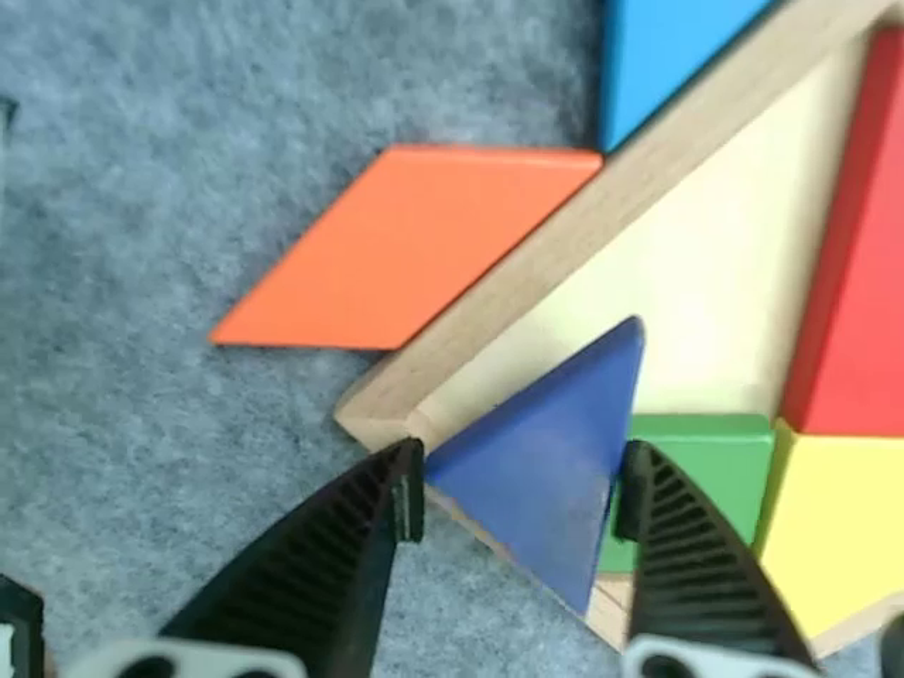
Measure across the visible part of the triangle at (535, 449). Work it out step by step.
Physical size ≈ 2.8 cm
Edge pixels: (460, 432), (619, 469)
Size in pixels = √((619 − 460)² + (469 − 432)²) = 163 px
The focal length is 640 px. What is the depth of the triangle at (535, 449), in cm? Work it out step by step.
Depth = focal length × physical size / size in pixels = 640 × 2.8 / 163 = 11.0 cm
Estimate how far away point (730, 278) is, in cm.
11.4
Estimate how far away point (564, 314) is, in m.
0.117
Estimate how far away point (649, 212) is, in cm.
10.9
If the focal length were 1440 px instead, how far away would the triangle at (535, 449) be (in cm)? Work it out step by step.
Depth = focal length × physical size / size in pixels = 1440 × 2.8 / 163 = 24.7 cm
